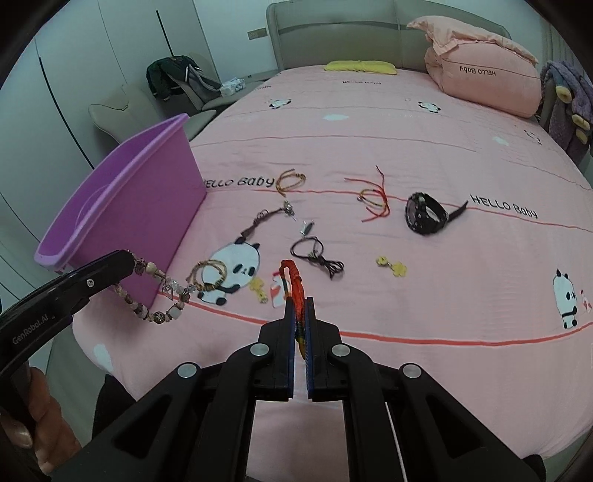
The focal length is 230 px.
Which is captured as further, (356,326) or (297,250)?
(297,250)

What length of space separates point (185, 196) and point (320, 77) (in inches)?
44.55

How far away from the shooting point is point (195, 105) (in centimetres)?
118.9

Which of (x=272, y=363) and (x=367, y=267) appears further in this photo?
(x=367, y=267)

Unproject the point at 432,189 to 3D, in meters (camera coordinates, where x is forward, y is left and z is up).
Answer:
(0.364, -0.252, 0.120)

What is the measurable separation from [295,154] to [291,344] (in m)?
0.487

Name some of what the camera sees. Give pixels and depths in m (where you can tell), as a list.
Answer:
- red string bracelet (372,196)
- black watch (424,215): 0.291 m

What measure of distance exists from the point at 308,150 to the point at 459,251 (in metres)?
0.391

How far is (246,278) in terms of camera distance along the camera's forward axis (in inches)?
12.37

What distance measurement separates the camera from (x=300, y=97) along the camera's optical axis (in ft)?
2.611

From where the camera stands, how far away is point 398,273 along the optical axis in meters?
0.276

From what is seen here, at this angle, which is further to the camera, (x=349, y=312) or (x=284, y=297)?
(x=284, y=297)

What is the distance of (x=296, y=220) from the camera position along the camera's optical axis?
1.200 ft

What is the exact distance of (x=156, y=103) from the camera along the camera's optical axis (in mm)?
1070

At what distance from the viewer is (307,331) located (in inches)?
3.73

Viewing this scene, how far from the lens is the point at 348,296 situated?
271 mm

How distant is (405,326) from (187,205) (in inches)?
16.36

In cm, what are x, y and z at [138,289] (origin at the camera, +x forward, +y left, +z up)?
(28.3, 24.6, -5.7)
